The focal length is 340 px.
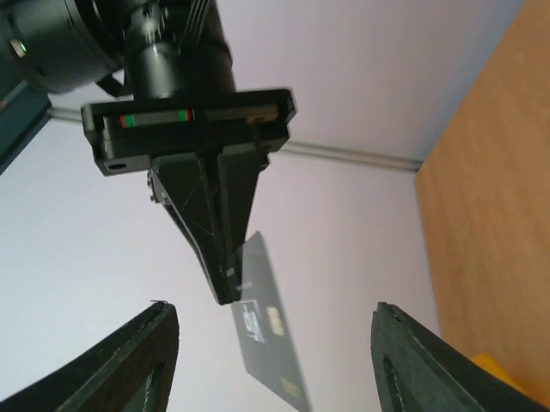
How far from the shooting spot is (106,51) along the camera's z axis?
0.197 metres

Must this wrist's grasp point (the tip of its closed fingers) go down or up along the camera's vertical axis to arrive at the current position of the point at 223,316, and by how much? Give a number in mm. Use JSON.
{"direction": "down", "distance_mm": 164}

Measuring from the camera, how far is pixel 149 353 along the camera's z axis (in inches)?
2.96

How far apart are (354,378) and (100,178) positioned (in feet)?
2.118

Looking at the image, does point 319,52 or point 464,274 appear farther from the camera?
point 319,52

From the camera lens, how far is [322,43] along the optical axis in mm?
640

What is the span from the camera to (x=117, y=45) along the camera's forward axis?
201mm

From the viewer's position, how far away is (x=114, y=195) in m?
0.718

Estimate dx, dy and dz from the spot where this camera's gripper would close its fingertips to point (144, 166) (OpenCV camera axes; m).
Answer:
(-0.061, -0.052, 0.064)

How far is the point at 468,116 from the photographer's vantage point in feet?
1.999

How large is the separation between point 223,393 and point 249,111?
0.492 meters

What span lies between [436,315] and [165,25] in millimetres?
648

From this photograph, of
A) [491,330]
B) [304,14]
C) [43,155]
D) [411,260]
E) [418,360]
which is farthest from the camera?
[43,155]

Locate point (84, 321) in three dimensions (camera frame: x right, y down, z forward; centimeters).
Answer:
(-31.2, 19.7, 55.5)

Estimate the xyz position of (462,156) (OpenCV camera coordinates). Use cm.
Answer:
(34.9, -8.6, 61.2)

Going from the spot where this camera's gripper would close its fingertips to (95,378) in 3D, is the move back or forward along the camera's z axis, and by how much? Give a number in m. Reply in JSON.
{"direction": "back", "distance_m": 0.039}

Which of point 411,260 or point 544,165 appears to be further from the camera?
point 411,260

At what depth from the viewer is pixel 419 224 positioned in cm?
74.9

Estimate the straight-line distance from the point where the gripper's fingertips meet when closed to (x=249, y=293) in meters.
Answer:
0.063

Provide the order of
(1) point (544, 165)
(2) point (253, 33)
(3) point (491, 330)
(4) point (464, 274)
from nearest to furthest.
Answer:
(1) point (544, 165) → (3) point (491, 330) → (4) point (464, 274) → (2) point (253, 33)

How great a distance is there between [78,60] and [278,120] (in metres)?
0.127

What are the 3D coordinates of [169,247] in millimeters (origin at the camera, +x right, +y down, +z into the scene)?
(-200, 86, 656)

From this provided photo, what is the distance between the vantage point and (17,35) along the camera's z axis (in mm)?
190

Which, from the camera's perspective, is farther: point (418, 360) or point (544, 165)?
point (544, 165)

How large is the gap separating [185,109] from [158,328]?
105 millimetres

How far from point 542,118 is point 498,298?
247 mm

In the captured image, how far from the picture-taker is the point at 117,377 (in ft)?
0.202
